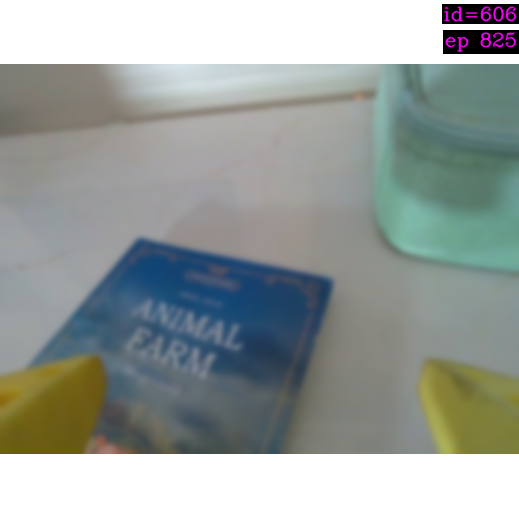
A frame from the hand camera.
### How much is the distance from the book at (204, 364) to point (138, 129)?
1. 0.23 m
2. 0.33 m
2. 0.33 m

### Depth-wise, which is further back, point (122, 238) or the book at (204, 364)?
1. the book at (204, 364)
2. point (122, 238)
2. point (122, 238)

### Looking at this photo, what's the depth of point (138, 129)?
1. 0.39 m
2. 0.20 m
1. 0.39 m

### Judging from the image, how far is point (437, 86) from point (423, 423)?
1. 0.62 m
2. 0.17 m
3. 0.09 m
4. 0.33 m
2. 0.17 m

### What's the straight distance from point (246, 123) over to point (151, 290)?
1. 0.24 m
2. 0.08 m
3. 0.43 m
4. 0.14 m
1. 0.24 m

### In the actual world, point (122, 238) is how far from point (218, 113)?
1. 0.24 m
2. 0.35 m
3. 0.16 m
1. 0.24 m

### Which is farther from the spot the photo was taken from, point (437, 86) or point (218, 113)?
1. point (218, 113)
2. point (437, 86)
1. point (218, 113)

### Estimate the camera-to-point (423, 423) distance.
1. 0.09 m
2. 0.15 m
2. 0.15 m

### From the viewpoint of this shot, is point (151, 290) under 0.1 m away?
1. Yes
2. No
2. No

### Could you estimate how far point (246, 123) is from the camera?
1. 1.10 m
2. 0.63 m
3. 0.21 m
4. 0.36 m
4. 0.36 m

